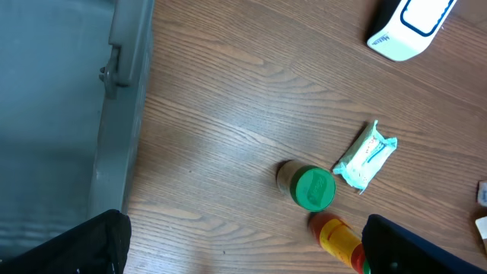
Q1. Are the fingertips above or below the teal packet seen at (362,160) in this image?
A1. The fingertips appear below the teal packet seen at (362,160) in the image.

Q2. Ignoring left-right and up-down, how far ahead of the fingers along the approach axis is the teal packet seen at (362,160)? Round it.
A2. Roughly 31 centimeters ahead of the tips.

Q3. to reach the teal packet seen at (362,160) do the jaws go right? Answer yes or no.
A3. yes

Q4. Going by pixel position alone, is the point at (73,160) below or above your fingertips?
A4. The point at (73,160) appears above the fingertips in the picture.

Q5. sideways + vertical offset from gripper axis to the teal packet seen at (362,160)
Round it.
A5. The gripper should go 21 centimeters to the right and 16 centimeters down.

